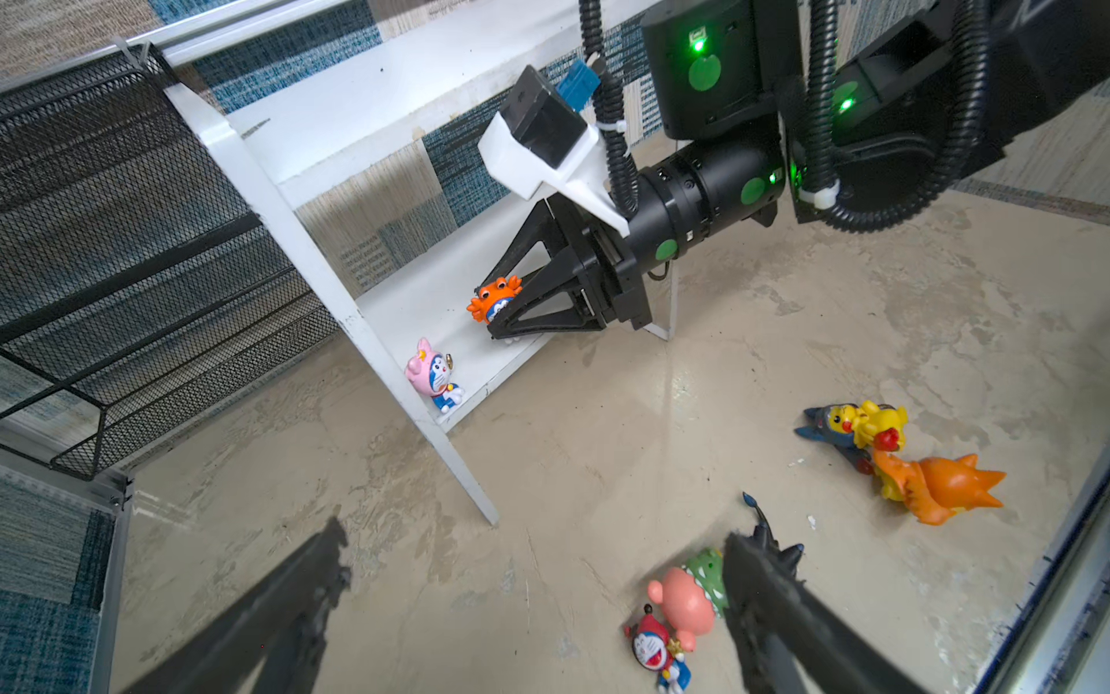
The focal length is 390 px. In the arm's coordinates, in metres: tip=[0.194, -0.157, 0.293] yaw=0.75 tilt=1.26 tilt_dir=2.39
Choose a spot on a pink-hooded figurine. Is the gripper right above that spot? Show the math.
Pink-hooded figurine: at (429, 367)
Going straight down, the gripper lands at: (618, 689)
Offset right in the picture: about -0.084 m
Offset up in the picture: about 0.139 m
Picture right, in the arm's axes = (cos(yaw), sin(yaw)) = (cos(0.75), sin(0.75)) = (0.732, 0.682)
Picture up, in the arm's axes = (-sin(yaw), cos(yaw)) = (-0.682, 0.732)
Move = offset right * picture right + offset up * picture up = -0.084 * (0.732, 0.682) + 0.139 * (-0.682, 0.732) = (-0.156, 0.044) m
Goal = tip + move = (0.194, -0.157) + (-0.156, 0.044) = (0.038, -0.113) m
Distance to move = sqrt((-0.156)^2 + 0.044^2) = 0.162 m
Lined up (within 0.02 m)? 0.162 >= 0.02, so no
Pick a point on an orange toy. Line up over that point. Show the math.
Orange toy: at (942, 487)
Going straight down, the gripper lands at: (618, 689)
Offset right in the picture: about 0.262 m
Offset up in the picture: about 0.096 m
Picture right, in the arm's axes = (cos(yaw), sin(yaw)) = (cos(0.75), sin(0.75)) = (0.732, 0.682)
Picture up, in the arm's axes = (-sin(yaw), cos(yaw)) = (-0.682, 0.732)
Move = offset right * picture right + offset up * picture up = 0.262 * (0.732, 0.682) + 0.096 * (-0.682, 0.732) = (0.126, 0.249) m
Goal = tip + move = (0.194, -0.157) + (0.126, 0.249) = (0.320, 0.092) m
Distance to move = sqrt(0.126^2 + 0.249^2) = 0.279 m
Lined up before the move (within 0.02 m)? 0.279 >= 0.02, so no
